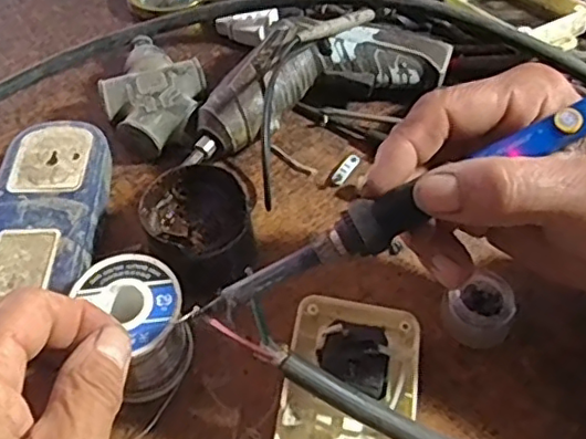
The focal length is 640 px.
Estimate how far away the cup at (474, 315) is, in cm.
32.2
